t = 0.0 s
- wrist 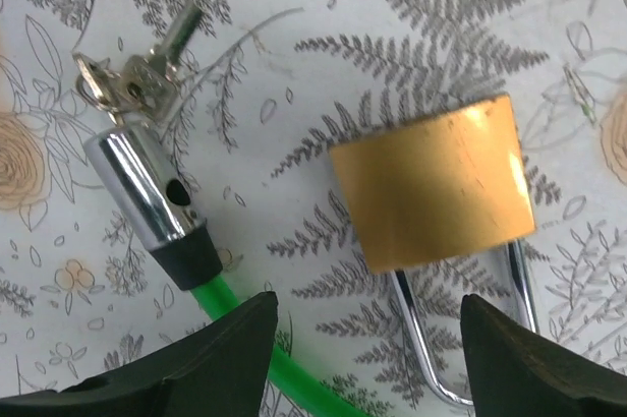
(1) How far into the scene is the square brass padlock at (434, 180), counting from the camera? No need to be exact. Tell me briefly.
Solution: 133 millimetres.
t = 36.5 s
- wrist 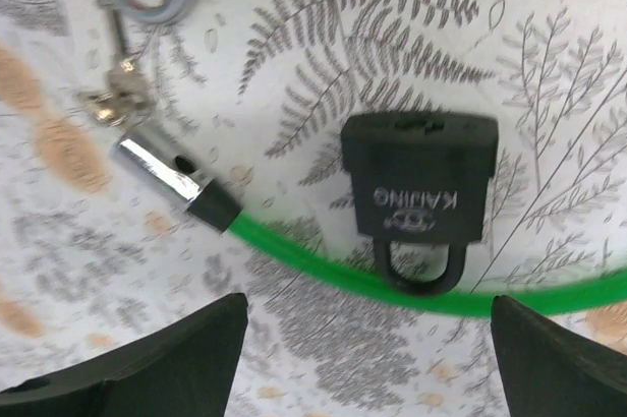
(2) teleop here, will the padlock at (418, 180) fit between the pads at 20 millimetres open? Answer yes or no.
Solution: no
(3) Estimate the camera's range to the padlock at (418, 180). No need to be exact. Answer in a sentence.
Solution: The camera is 160 millimetres from the padlock at (418, 180).
